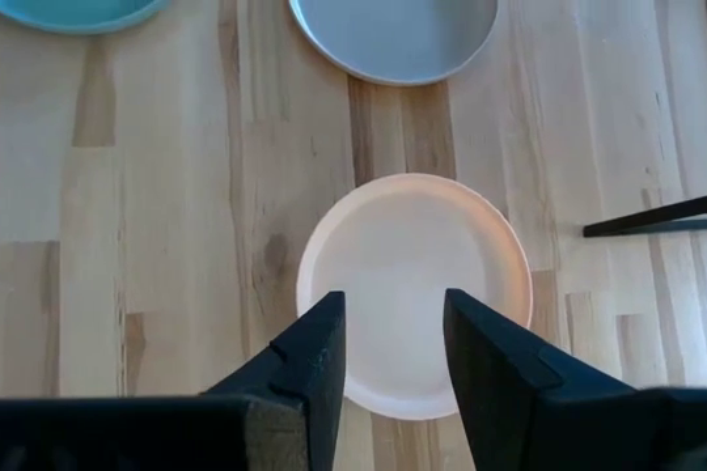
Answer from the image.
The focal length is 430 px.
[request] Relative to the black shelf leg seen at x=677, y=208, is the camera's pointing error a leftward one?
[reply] yes
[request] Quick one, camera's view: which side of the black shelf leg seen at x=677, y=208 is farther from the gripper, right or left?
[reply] right
